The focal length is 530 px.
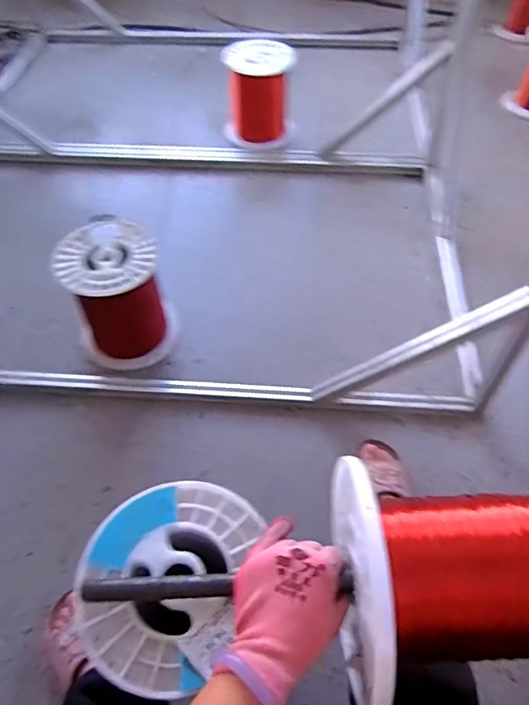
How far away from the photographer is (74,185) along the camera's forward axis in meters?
1.655

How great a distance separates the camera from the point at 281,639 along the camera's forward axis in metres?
0.386

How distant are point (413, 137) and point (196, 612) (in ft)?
4.570

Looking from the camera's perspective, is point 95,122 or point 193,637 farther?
point 95,122

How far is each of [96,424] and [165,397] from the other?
14.4 centimetres

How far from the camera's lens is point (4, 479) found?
98.8 centimetres

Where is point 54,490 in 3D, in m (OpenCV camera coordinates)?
(-0.394, 0.259, 0.986)

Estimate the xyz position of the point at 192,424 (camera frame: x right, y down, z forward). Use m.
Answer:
(-0.143, 0.143, 1.036)

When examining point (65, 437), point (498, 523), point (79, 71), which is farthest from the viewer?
point (79, 71)

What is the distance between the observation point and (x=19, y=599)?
0.864m

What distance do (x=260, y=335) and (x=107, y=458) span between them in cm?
41.9

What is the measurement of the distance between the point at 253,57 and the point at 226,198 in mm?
392

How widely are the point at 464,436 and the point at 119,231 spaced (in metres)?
0.764

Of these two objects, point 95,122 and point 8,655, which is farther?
point 95,122

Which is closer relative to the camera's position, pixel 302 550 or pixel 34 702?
pixel 302 550

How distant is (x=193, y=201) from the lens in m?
1.454

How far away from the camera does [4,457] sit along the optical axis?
1016mm

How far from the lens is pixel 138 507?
486mm

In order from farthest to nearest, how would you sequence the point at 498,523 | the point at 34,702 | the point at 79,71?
the point at 79,71 > the point at 34,702 > the point at 498,523

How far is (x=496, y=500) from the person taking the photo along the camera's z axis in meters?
0.451

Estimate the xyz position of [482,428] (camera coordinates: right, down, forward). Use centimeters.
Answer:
(40.4, 14.2, 97.6)

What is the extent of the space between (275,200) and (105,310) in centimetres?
73.4

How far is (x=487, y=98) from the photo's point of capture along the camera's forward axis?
5.558ft
